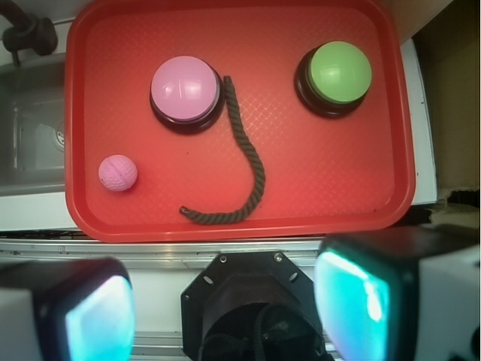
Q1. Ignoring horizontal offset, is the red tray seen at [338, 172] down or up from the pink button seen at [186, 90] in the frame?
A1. down

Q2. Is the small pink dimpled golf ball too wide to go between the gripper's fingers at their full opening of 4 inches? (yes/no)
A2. no

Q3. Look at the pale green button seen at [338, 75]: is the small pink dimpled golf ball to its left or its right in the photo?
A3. left

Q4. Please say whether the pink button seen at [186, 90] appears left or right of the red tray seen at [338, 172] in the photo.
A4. left

